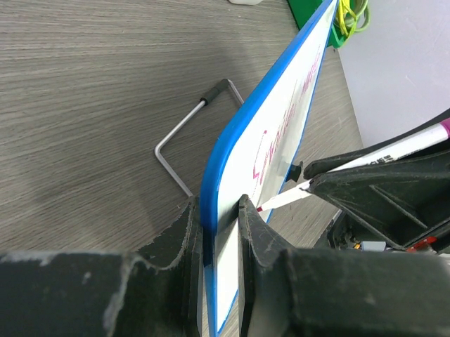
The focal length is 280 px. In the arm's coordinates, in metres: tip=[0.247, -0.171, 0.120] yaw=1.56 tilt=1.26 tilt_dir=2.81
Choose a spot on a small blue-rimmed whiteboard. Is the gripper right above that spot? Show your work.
Small blue-rimmed whiteboard: at (255, 149)
Spot straight below the gripper: (125, 216)
Error right in the image ~ 0.001 m
Error up in the image ~ 0.025 m
Image right, in the arm's axes = (cos(yaw), sin(yaw)) = (cos(1.56), sin(1.56)) = (0.011, 1.000)
Image up, in the arm's axes = (-sin(yaw), cos(yaw)) = (-1.000, 0.011)
Move = error right * image right + error up * image up = 0.001 * (0.011, 1.000) + 0.025 * (-1.000, 0.011) = (-0.025, 0.001) m
Target = tip + move = (0.247, -0.171) + (-0.025, 0.001) = (0.222, -0.170) m
Length of the move = sqrt((-0.025)**2 + 0.001**2) = 0.025 m
Lined up (within 0.02 m)? 0.025 >= 0.02, so no
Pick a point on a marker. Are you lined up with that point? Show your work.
Marker: at (434, 133)
Spot straight below the gripper: (125, 216)
Error right in the image ~ 0.097 m
Error up in the image ~ 0.043 m
Image right, in the arm's axes = (cos(yaw), sin(yaw)) = (cos(1.56), sin(1.56)) = (0.011, 1.000)
Image up, in the arm's axes = (-sin(yaw), cos(yaw)) = (-1.000, 0.011)
Move = error right * image right + error up * image up = 0.097 * (0.011, 1.000) + 0.043 * (-1.000, 0.011) = (-0.042, 0.097) m
Target = tip + move = (0.247, -0.171) + (-0.042, 0.097) = (0.205, -0.074) m
Length of the move = sqrt((-0.042)**2 + 0.097**2) = 0.106 m
Lined up (within 0.02 m)? 0.106 >= 0.02, so no
